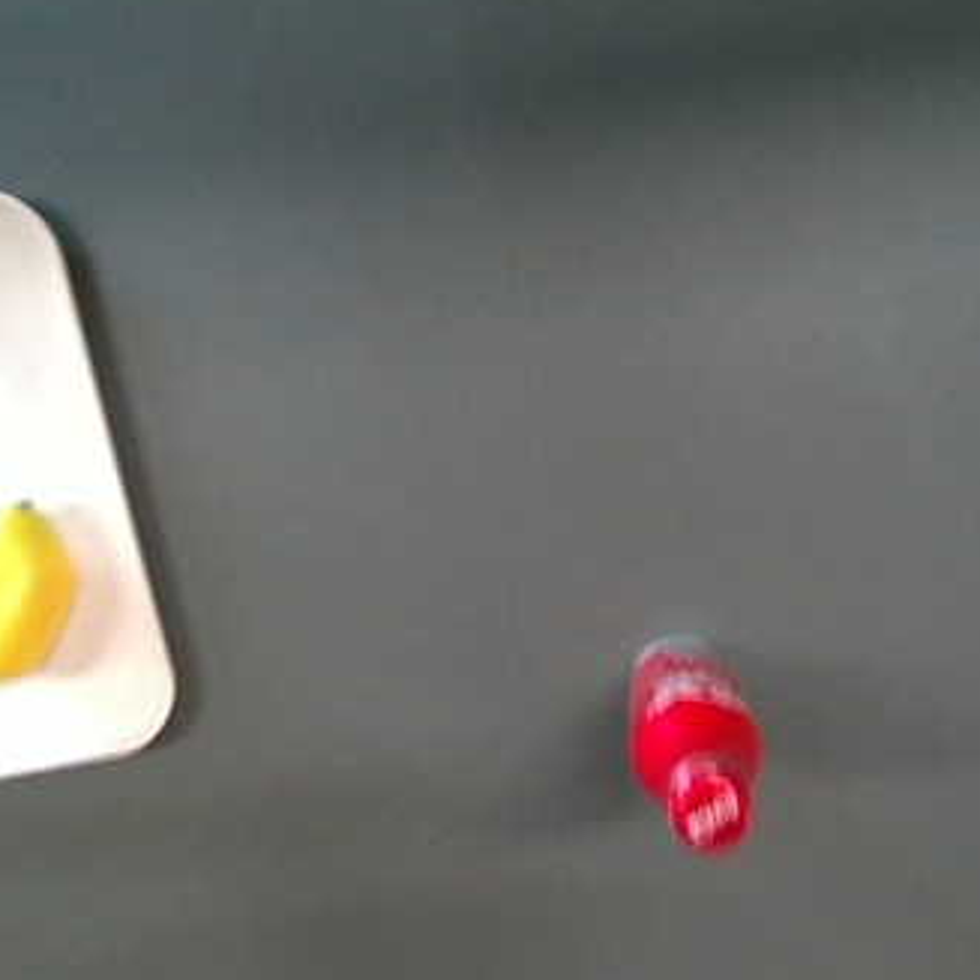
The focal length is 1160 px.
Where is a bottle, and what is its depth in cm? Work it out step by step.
Position in the image: (693, 729)
Endpoints: (630, 746), (759, 746)
Apparent size = 759 − 630 = 129 px
Actual size ≈ 4.9 cm
Distance = focal length × actual size / apparent size = 1160 × 4.9 / 129 = 44.1 cm
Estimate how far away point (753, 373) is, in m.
0.535
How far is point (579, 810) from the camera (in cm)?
57.0
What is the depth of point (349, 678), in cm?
55.8
